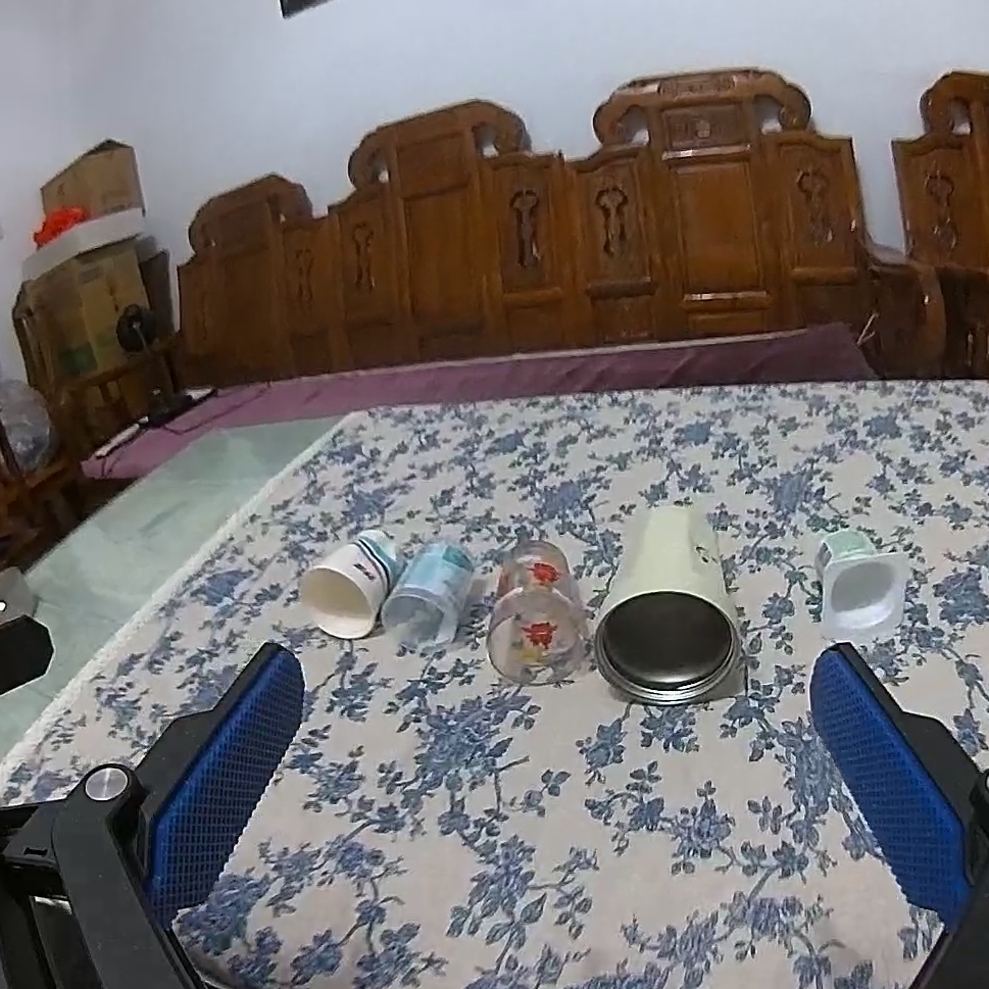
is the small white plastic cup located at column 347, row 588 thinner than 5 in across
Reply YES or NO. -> YES
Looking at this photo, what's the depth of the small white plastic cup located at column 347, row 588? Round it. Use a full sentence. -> The small white plastic cup located at column 347, row 588 has a depth from the camera of 19 in.
